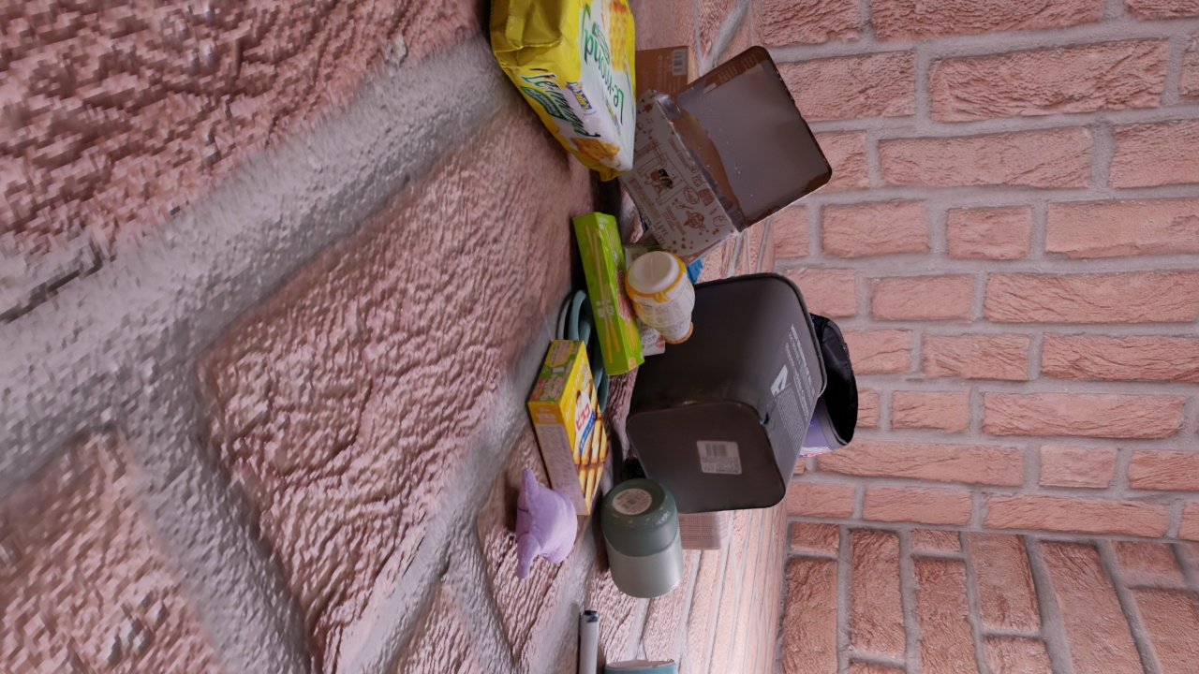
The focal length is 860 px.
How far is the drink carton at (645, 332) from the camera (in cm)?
93.5
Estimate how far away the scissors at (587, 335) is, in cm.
86.8
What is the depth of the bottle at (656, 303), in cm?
87.3
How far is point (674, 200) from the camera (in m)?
1.02
